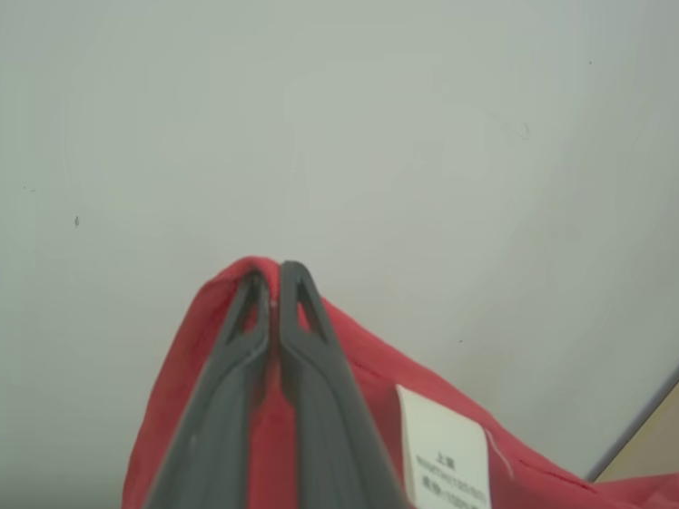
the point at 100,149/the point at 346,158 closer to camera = the point at 100,149
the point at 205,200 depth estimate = 40 cm
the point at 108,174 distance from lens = 35 cm
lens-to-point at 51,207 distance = 34 cm
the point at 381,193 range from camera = 49 cm
